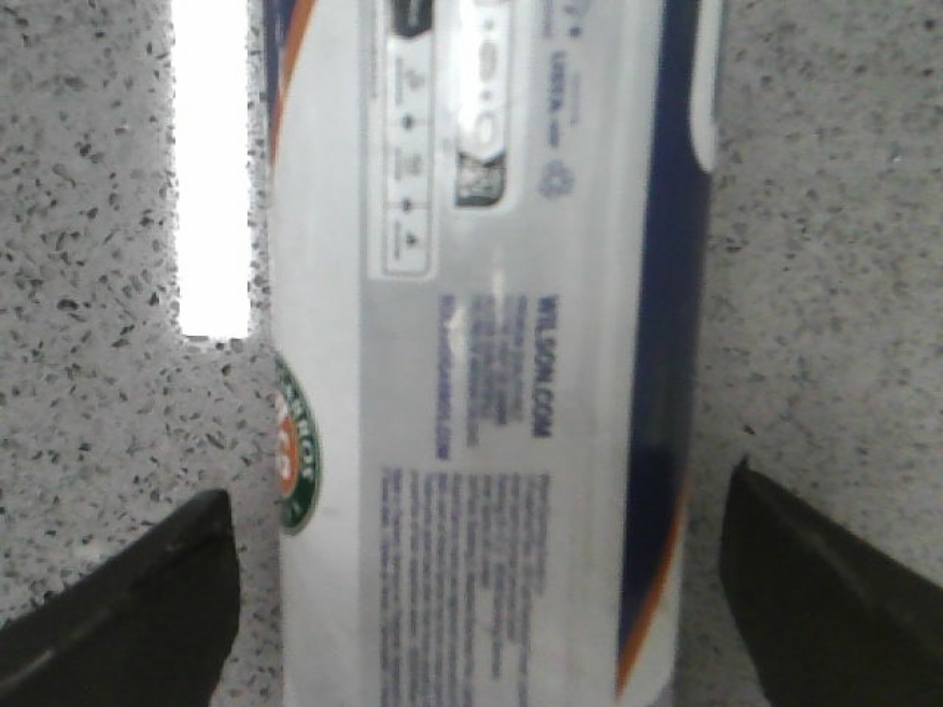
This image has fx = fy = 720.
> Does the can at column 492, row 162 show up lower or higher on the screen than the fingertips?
In the image, the can at column 492, row 162 appears higher than the fingertips.
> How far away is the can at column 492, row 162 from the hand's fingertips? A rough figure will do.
That's about 6 centimeters.
